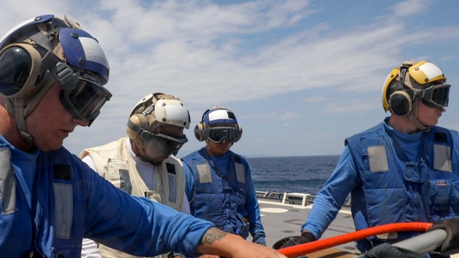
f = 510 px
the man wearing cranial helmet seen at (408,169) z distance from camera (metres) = 2.11
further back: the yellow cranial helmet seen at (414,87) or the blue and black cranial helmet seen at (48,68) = yellow cranial helmet
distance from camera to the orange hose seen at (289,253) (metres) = 1.35
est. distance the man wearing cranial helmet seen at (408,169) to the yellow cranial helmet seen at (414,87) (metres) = 0.34
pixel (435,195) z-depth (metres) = 2.10
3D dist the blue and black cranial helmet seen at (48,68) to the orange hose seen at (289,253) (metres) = 0.78
